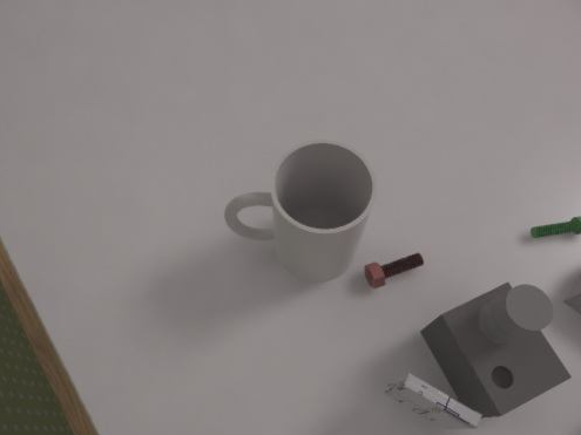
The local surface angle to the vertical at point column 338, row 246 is 0°.
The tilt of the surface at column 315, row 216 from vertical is 90°.
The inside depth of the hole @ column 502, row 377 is 9 mm.
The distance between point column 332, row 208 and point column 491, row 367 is 179 mm.
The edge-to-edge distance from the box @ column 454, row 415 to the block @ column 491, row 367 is 13 mm.
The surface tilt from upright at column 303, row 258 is 0°.
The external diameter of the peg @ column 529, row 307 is 29 mm.
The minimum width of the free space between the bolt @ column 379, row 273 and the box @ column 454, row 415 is 73 mm.
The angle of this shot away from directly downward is 25°.
